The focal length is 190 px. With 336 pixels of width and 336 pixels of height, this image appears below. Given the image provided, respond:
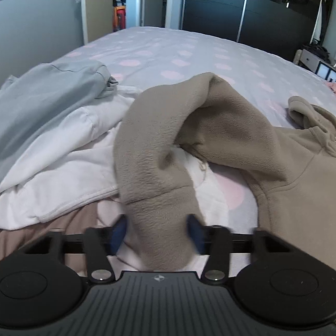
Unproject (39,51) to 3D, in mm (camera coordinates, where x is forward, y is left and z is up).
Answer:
(1150, 1090, 1018)

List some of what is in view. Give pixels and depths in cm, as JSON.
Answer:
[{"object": "spotted bed", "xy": [183, 52], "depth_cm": 76.8}]

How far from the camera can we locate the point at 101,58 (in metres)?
0.656

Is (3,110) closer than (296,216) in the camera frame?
Yes

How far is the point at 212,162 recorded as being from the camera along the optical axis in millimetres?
312

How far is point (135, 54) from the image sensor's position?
2.272 ft

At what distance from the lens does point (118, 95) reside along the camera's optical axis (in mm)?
304

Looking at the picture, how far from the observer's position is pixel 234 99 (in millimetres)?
283

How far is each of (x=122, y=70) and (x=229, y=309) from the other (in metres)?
0.665

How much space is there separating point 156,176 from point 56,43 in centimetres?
190.8

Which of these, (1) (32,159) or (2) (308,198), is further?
(2) (308,198)

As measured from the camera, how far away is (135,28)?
115.5cm

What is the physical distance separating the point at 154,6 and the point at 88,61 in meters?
3.920

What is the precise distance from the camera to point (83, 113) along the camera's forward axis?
0.227 metres

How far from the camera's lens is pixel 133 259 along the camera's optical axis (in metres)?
0.187

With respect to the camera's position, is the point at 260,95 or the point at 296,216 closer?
the point at 296,216

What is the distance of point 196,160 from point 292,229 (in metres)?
0.197

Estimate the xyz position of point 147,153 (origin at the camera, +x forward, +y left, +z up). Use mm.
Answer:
(161, 18, 12)
